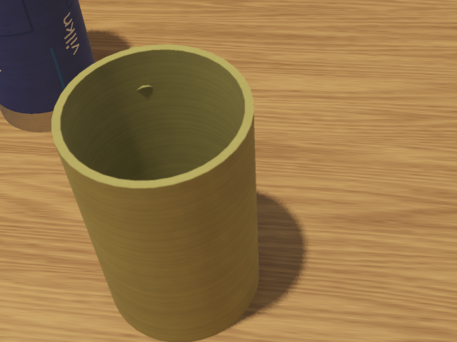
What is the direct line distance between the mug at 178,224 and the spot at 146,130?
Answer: The distance is about 6.9 centimetres.
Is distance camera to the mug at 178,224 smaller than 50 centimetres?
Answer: yes
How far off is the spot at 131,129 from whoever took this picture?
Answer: Roughly 27.4 centimetres from the viewpoint.
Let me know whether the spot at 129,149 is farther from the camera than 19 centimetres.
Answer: yes
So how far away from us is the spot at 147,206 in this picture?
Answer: The spot at 147,206 sits about 21.2 centimetres away.
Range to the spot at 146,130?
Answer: I'd say 27.8 centimetres.
